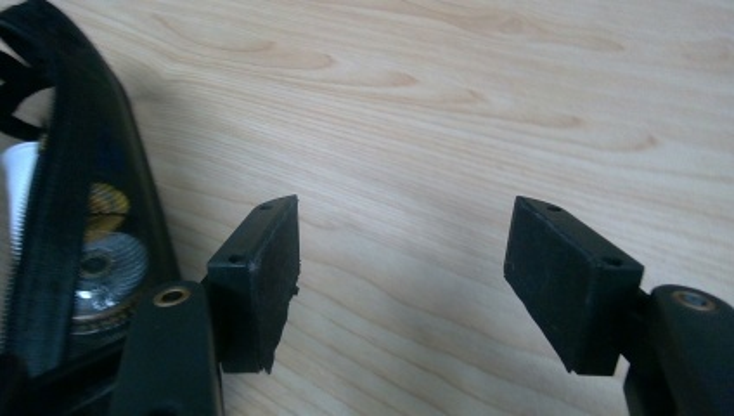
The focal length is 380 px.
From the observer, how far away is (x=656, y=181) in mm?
163

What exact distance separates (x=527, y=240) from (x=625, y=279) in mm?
26

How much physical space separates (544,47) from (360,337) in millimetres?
181

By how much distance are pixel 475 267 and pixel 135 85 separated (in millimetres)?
218

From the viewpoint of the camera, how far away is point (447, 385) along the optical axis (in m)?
0.13

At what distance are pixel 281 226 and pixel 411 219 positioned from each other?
0.09 meters

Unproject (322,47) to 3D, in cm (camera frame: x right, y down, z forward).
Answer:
(-2.5, -9.6, 22.3)

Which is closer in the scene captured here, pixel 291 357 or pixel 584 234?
pixel 584 234

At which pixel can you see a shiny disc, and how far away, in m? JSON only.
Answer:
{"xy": [108, 267], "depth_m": 0.141}

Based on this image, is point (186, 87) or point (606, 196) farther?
point (186, 87)

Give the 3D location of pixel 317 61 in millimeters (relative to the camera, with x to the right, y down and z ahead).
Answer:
(-28, -85, 217)

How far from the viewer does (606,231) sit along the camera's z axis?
15.4cm

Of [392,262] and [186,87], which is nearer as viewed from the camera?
[392,262]

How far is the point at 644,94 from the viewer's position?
0.605 ft

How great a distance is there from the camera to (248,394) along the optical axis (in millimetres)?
139

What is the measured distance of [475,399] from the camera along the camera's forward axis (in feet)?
0.43

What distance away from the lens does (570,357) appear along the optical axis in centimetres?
7.6

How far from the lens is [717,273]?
14.3 cm
